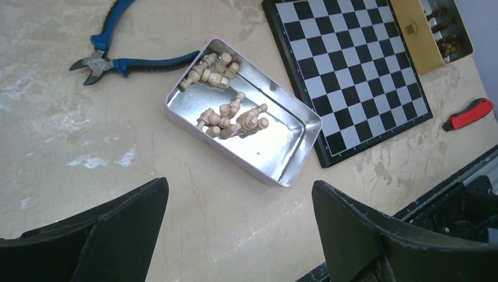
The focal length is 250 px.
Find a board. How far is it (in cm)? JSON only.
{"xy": [355, 81], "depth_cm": 43.8}
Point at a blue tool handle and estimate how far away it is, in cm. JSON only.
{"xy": [101, 39], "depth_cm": 29.7}
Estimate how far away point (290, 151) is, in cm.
39.0
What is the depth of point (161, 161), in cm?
32.4
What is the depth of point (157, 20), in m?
0.345
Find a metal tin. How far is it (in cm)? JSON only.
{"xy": [270, 153], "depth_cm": 37.8}
